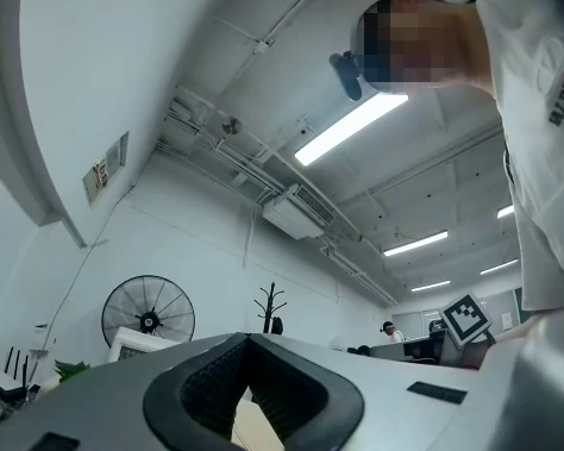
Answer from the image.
Which sits closer to the camera, pixel 257,276 or pixel 252,77, in this frame? Pixel 252,77
How far away from the viewer does pixel 245,284 sit? No need to be exact. Spell it out. Two hundred thirty-three centimetres
How far away does pixel 361,152 sit from the point where this was shot? No need to be exact. Spell it out. Two hundred thirty-nine centimetres
